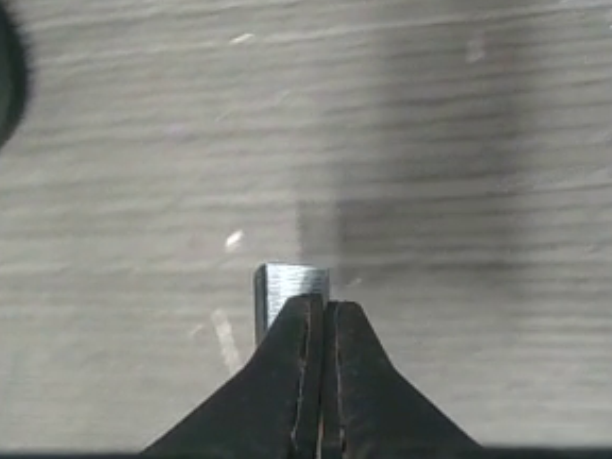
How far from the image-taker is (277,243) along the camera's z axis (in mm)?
170

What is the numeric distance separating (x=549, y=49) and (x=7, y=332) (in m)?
0.139

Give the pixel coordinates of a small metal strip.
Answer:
[294, 279]

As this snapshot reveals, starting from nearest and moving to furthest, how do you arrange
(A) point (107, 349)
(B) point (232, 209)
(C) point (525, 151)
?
(C) point (525, 151) → (B) point (232, 209) → (A) point (107, 349)

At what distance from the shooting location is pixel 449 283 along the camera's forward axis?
161mm

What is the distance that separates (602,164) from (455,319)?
4.1cm

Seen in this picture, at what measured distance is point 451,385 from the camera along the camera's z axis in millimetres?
169

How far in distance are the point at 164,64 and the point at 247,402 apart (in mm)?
88

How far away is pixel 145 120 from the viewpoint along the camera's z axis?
0.169 meters

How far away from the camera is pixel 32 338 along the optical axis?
199 mm

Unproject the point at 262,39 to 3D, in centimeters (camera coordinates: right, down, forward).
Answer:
(-0.8, -3.5, 15.5)

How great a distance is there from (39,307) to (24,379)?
2.2 cm

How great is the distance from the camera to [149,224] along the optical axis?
0.177 m

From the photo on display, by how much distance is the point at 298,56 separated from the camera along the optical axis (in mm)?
154

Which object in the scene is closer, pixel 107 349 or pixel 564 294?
pixel 564 294

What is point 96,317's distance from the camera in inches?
7.51

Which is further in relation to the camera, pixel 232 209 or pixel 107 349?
pixel 107 349

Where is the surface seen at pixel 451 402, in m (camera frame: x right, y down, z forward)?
(0.030, 0.035, 0.171)
